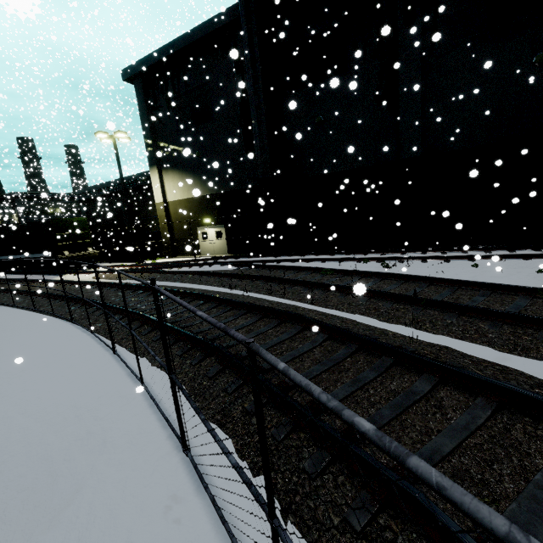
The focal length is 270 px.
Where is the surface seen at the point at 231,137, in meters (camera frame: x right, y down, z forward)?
(-2.97, -9.90, 19.98)

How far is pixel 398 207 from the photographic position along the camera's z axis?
15852 millimetres

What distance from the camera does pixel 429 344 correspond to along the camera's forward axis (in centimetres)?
511

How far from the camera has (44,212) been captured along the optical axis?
6944cm

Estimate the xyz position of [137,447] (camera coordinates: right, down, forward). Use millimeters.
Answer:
(-1692, 2229, 3438)

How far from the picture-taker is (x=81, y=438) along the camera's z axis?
148 inches

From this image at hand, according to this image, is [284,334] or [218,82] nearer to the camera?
[284,334]

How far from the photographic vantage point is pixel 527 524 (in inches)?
82.9

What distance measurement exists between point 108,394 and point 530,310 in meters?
8.66

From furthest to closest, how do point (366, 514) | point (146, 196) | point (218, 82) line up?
1. point (146, 196)
2. point (218, 82)
3. point (366, 514)

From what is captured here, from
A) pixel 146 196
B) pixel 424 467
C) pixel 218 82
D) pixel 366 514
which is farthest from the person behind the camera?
pixel 146 196

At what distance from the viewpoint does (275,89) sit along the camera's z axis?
17.7 meters

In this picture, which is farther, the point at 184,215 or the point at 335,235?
the point at 184,215

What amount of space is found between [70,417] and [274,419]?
319 centimetres

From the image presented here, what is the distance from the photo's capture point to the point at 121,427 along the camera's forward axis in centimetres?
382

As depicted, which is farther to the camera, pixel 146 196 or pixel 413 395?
pixel 146 196

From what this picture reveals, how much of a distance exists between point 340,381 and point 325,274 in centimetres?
725

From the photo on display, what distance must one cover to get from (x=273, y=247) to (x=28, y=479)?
17.8 m

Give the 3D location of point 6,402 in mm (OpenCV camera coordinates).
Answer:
(-4681, 2314, 4793)

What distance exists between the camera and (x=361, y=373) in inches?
167

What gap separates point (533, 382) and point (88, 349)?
28.2 ft

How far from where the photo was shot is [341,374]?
437 centimetres

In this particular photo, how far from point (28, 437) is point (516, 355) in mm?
7642
